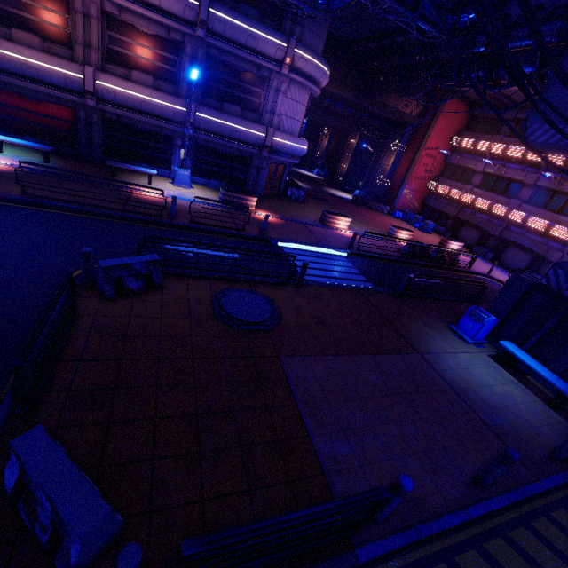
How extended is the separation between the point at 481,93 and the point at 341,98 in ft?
105

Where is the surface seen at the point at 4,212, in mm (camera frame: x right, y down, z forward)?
(-9475, -2425, 9641)

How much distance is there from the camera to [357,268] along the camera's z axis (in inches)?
591

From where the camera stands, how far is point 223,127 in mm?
17234

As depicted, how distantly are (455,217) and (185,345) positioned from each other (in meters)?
31.9

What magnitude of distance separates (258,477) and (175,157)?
18656mm

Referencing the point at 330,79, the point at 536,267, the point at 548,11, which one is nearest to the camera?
the point at 548,11

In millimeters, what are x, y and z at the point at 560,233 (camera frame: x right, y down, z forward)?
(20807, -3774, 21375)

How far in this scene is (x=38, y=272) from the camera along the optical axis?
7559 mm

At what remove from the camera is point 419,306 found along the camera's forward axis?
41.2 feet

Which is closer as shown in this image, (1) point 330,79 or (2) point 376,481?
(2) point 376,481

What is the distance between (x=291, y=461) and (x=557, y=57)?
62.9ft

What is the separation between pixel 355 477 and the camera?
5.09 m

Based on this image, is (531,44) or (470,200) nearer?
(531,44)

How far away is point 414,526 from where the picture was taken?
15.3 feet

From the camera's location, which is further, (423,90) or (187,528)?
(423,90)

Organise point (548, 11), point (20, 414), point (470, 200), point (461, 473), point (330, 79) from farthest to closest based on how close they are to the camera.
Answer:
point (470, 200) > point (330, 79) > point (548, 11) > point (461, 473) > point (20, 414)

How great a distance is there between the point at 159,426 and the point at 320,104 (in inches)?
1361

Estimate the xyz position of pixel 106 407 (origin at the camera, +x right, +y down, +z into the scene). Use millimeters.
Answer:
(-3047, 2120, 4863)

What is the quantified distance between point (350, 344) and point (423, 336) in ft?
11.6

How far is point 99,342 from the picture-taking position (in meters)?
5.99

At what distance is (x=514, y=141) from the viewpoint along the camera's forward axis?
2525cm

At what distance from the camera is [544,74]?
534 inches
